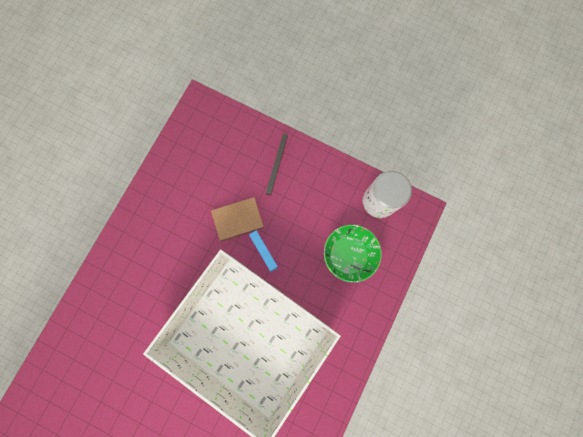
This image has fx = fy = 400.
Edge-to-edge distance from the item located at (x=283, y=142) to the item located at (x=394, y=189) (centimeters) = 19.1cm
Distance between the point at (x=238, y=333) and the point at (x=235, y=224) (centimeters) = 22.2cm
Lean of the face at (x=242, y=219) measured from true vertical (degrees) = 90 deg
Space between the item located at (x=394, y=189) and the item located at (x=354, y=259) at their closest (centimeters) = 4.1cm
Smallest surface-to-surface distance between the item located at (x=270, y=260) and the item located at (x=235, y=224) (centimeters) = 0.8cm
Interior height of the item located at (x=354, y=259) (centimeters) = 4.5cm
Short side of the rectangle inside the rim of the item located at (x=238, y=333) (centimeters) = 20.7cm
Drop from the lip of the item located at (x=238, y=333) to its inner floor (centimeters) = 13.5cm
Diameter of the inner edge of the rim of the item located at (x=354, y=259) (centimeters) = 11.0cm
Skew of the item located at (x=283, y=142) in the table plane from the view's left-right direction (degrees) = 75 deg
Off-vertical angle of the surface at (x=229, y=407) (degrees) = 0 deg
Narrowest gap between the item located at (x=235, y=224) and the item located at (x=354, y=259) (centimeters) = 13.4cm
